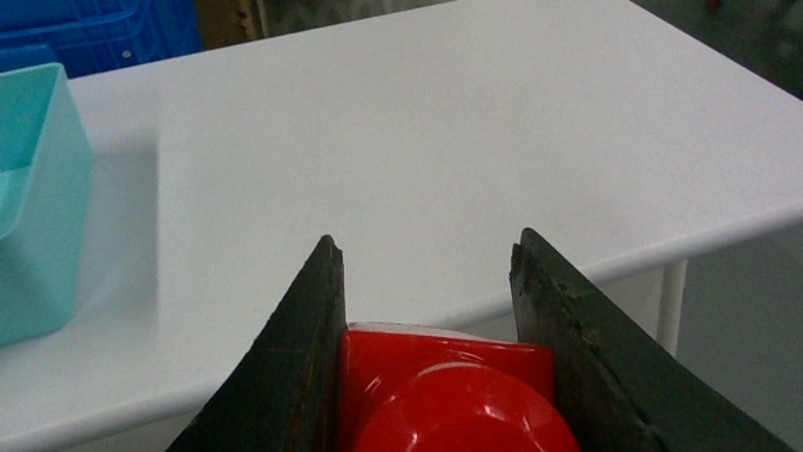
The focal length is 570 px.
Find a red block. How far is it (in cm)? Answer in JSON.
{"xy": [446, 416], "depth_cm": 6.5}
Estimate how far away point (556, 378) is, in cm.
7.8
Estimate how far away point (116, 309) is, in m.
0.427
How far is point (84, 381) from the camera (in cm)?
38.6
